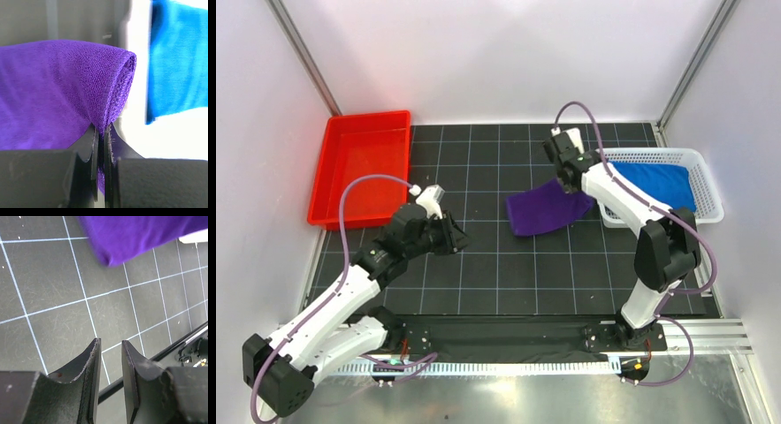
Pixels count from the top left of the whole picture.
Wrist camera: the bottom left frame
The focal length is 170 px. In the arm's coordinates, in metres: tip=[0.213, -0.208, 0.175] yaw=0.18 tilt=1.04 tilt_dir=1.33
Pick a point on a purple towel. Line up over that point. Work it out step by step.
Purple towel: at (149, 233)
Spot straight below the gripper: (55, 334)
Gap right in the picture ≈ 0.198 m
Gap up in the picture ≈ 0.222 m
Picture right, in the arm's axes = (cos(yaw), sin(yaw)) = (cos(0.18), sin(0.18)) = (0.984, 0.179)
Picture up, in the arm's axes = (-sin(yaw), cos(yaw)) = (-0.179, 0.984)
Move = gap right · picture right + gap up · picture up = 0.198 · (0.984, 0.179) + 0.222 · (-0.179, 0.984) = (0.155, 0.254) m
Goal = tip + move = (0.213, -0.208) + (0.155, 0.254) = (0.368, 0.046) m
Distance to move = √(0.155² + 0.254²) = 0.298 m
Lined up to begin with (within 0.02 m)? 0.298 ≥ 0.02, so no
